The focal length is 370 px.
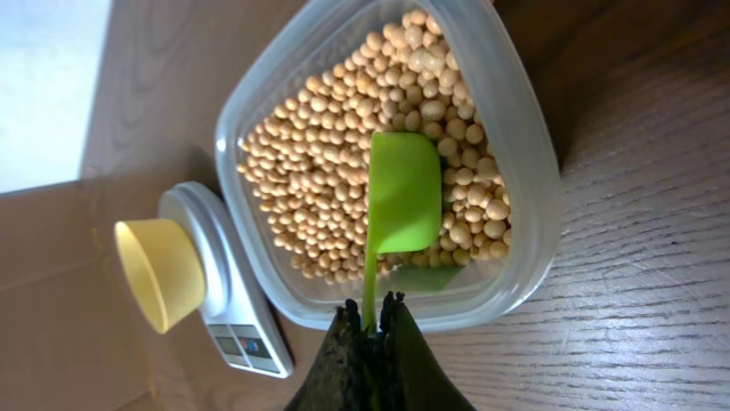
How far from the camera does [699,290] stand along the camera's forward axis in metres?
0.13

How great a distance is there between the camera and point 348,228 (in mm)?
182

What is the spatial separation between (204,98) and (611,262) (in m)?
0.35

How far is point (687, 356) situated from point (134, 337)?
3.866 feet

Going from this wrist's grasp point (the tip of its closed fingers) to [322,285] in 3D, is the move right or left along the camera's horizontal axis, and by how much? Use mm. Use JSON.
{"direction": "left", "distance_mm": 20}

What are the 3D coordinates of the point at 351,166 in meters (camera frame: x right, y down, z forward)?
(-0.004, -0.017, 0.168)

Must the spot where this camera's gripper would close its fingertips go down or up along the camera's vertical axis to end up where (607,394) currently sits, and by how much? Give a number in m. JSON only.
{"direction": "down", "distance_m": 0.049}

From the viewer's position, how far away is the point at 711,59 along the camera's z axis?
0.369 feet

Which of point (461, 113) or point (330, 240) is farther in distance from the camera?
point (330, 240)

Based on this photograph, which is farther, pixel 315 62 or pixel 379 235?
pixel 315 62

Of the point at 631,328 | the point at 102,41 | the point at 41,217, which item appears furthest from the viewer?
the point at 41,217

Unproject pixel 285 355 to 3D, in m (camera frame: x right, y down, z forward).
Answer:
(-0.074, 0.148, 0.360)

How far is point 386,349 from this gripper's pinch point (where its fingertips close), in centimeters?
2.2

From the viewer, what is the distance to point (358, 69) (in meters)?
0.15

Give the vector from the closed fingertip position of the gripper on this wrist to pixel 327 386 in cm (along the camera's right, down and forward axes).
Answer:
(-0.6, -0.3, -3.1)

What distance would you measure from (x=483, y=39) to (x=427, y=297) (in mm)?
84

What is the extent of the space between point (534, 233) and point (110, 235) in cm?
100.5

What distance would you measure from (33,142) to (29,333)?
475 millimetres

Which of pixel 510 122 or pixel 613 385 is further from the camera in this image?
pixel 613 385

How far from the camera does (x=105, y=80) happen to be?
57.1 cm

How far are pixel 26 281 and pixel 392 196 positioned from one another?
1.15m

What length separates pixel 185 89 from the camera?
0.38 meters

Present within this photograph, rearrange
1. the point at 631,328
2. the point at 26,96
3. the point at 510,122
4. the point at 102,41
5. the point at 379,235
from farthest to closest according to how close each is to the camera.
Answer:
the point at 26,96 → the point at 102,41 → the point at 631,328 → the point at 379,235 → the point at 510,122

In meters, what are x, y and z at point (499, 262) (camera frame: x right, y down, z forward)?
(0.045, 0.019, 0.121)

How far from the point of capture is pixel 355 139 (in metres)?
0.16

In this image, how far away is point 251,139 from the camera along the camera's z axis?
0.623 feet

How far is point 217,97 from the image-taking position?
0.34 m
